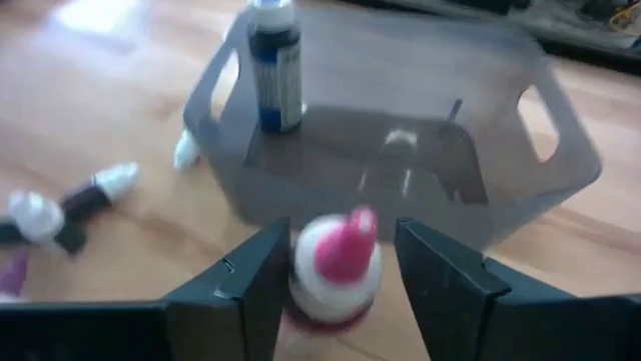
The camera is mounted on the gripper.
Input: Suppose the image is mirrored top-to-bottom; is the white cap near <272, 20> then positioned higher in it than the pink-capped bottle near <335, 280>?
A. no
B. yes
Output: A
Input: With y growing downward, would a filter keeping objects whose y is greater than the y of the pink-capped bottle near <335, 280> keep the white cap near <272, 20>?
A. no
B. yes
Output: A
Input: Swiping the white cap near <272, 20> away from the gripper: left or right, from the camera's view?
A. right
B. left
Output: B
